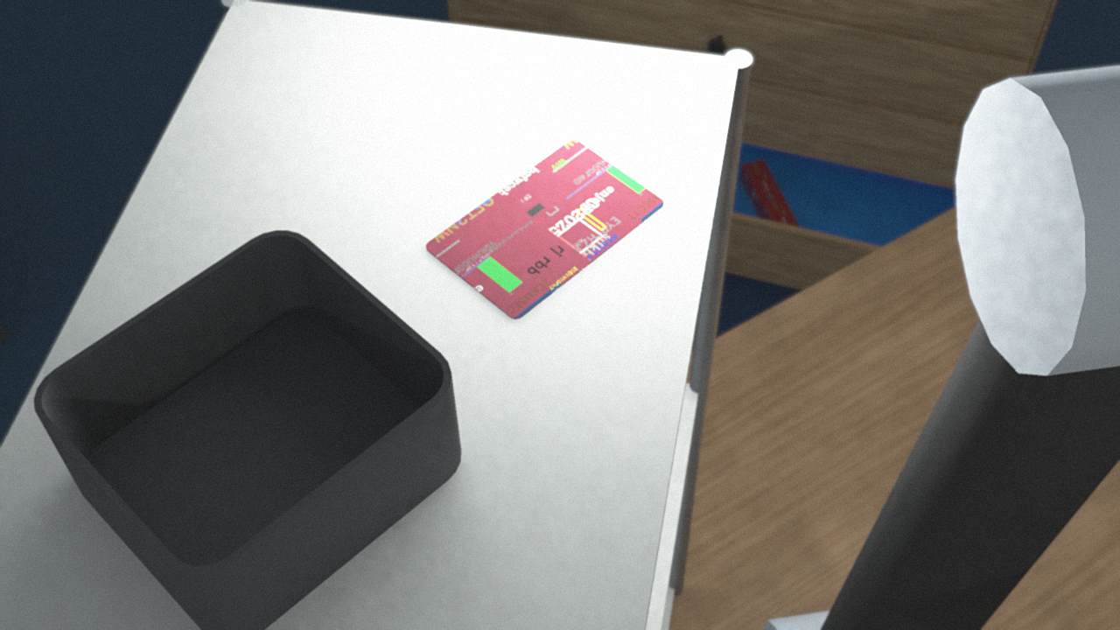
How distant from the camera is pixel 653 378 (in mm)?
505

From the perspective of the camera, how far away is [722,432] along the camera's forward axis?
1.108m

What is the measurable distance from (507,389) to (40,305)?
1.991 metres

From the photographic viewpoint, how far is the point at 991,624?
100.3 cm

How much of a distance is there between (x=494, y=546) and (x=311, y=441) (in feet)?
0.256

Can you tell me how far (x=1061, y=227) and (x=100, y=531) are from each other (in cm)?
32.6

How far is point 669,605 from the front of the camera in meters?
1.004

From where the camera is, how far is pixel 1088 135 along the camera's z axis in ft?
1.239

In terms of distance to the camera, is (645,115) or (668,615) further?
(668,615)

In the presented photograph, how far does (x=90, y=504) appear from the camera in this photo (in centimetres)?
47.4

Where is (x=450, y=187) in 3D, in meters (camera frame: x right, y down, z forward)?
(-0.046, -0.053, 0.566)

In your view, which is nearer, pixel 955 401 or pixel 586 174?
pixel 955 401

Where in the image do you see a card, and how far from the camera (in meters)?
(544, 227), 0.550 meters

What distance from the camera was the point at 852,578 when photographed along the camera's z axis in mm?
707

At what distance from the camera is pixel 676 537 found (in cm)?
95.2

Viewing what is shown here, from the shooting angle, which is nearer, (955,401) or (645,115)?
(955,401)

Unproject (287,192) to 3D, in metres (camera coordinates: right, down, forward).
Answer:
(-0.113, -0.051, 0.565)

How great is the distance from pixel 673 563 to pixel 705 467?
0.125 m
